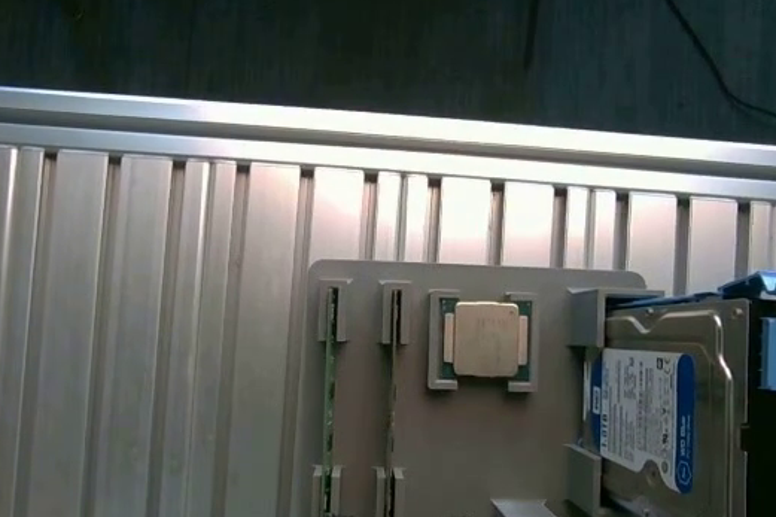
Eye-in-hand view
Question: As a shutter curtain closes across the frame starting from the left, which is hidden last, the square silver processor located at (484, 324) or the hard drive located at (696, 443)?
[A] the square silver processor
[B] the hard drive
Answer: B

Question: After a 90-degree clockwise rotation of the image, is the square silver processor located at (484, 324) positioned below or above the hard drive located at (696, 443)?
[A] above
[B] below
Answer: A

